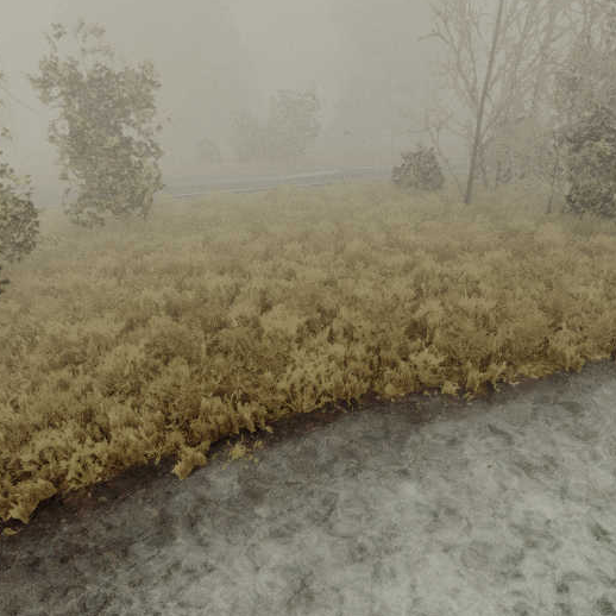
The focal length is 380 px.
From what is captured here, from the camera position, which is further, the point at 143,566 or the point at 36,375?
the point at 36,375

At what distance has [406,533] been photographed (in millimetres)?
3542

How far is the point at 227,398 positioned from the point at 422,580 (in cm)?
261

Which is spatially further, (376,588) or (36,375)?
(36,375)

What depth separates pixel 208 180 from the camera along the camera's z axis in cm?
2117

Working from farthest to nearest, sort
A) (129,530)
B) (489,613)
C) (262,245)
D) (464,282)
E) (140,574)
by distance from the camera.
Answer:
(262,245) → (464,282) → (129,530) → (140,574) → (489,613)

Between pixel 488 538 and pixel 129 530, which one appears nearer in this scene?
pixel 488 538

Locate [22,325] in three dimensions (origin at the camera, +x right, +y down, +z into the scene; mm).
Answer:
(-4409, 235, 6281)

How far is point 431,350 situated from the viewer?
5371mm

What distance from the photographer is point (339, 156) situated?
107ft

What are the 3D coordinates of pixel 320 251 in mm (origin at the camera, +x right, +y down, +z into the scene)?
(340, -1437, 9424)

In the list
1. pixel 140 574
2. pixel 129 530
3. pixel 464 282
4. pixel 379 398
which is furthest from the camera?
pixel 464 282

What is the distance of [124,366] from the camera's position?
520 cm

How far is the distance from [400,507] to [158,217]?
37.8 feet

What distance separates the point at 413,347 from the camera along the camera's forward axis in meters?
5.56

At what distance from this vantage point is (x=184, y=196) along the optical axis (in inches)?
697

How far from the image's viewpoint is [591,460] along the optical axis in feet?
13.2

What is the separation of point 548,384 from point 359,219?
7636mm

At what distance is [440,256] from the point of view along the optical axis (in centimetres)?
920

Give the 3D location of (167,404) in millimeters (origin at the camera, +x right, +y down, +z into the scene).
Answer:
(-1777, 1215, 5118)

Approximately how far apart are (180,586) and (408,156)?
15.3 metres
